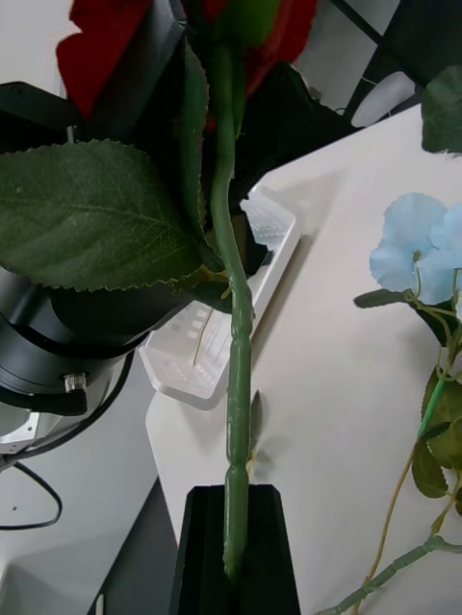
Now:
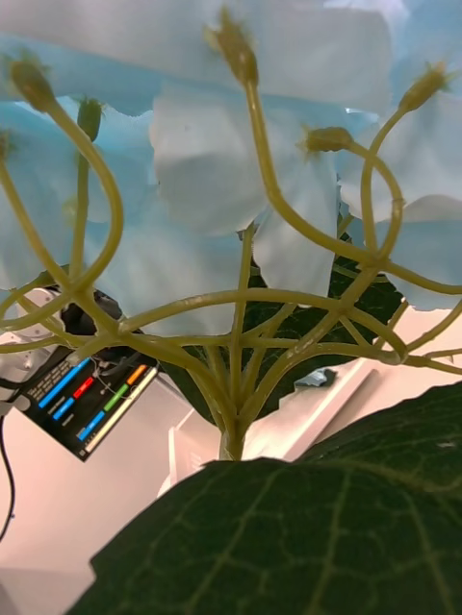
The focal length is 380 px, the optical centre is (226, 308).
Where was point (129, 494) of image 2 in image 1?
[122, 451]
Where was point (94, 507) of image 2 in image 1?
[92, 474]
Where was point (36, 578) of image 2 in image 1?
[57, 552]
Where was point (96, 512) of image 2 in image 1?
[96, 477]
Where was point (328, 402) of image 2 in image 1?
[269, 272]
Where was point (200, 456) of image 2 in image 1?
[172, 365]
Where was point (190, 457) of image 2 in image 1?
[162, 365]
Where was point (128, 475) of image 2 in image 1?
[115, 435]
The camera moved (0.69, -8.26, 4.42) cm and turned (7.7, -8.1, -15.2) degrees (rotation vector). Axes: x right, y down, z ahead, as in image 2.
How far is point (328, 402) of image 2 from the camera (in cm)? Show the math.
In image 1: (269, 272)
Lens distortion: small
Without the rotation = (269, 272) rotated by (-7.7, 8.1, 15.2) degrees = (325, 342)
Parallax in y = 342 - 402 = -60 px
Pixels from centre = 342 - 308 = 34 px
Depth = (focal length * move down - pixels from centre * move ahead) / parallax = (380 * (-8.26) - 34 * 4.42) / (-60) = (-3138.8 - 150.28) / (-60) = -3289.08 / (-60) = 54.8 cm
